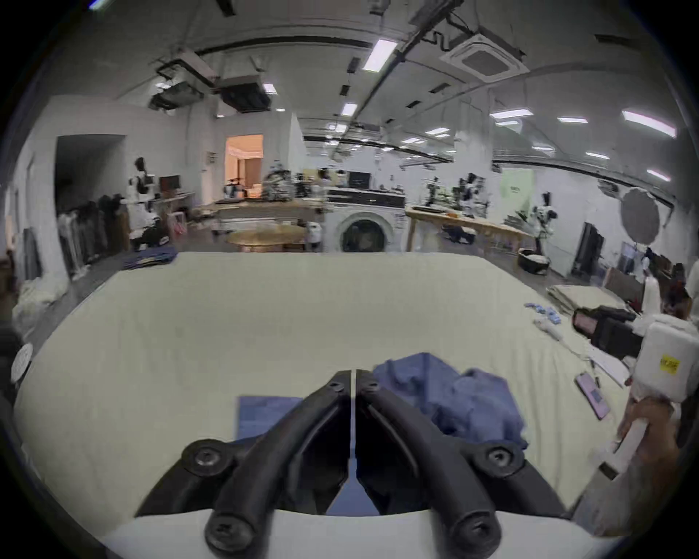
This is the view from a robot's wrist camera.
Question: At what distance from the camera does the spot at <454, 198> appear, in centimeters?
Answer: I'd estimate 473.8 cm.

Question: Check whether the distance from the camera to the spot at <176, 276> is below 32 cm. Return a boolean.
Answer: false

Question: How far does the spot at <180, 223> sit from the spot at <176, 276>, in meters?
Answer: Close to 3.885 m.

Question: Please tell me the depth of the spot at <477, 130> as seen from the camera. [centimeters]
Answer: 463.6 cm or so.

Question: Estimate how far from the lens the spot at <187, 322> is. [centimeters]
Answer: That's 41.2 cm.

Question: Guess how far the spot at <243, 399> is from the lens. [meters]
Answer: 0.283 m from the camera.

